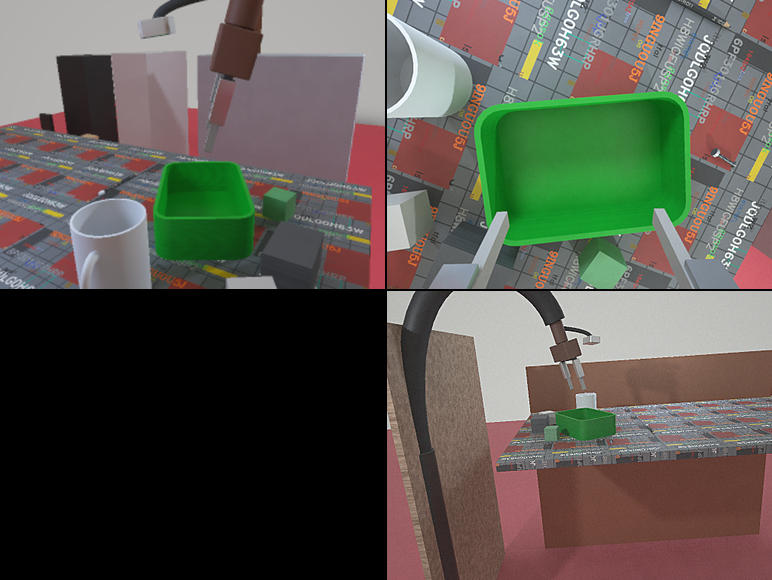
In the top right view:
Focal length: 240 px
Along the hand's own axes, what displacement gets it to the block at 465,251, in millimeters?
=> left: 128 millimetres, down: 106 millimetres and forward: 70 millimetres
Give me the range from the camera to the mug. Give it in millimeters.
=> 205 millimetres
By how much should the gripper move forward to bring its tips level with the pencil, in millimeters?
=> 204 millimetres
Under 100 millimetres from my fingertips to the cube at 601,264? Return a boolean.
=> false
